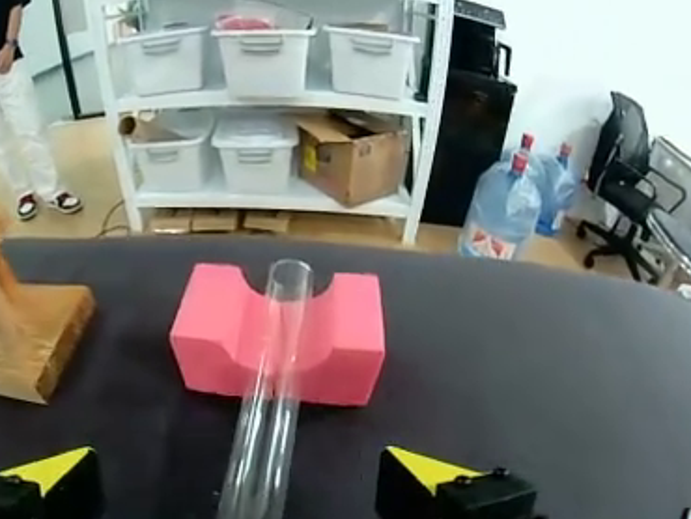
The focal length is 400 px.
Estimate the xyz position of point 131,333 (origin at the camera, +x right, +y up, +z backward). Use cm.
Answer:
(-10.4, -3.5, -17.1)

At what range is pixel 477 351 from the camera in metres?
0.197

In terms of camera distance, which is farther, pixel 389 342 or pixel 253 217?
pixel 253 217

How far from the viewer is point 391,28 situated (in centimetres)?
142.5

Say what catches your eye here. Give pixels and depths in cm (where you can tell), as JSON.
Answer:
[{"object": "pink foam block", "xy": [342, 355], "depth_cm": 13.9}, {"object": "clear glass test tube", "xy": [253, 441]}]

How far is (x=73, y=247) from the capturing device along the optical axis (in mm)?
218

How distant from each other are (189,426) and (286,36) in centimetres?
112.7

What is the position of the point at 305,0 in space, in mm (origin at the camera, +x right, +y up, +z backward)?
(-92, 1091, -1397)

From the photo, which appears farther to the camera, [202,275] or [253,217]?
[253,217]

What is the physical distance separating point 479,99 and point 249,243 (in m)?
1.461

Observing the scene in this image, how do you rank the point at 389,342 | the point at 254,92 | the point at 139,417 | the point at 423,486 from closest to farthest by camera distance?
the point at 423,486, the point at 139,417, the point at 389,342, the point at 254,92

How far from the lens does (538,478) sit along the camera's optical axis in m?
0.142

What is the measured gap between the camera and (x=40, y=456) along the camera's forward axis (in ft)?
0.358

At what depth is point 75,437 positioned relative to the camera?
0.397 feet

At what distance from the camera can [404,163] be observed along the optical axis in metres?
1.538

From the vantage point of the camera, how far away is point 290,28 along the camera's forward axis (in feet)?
3.291

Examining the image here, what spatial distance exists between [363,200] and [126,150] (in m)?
0.916

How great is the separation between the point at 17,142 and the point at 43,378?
5.693 feet
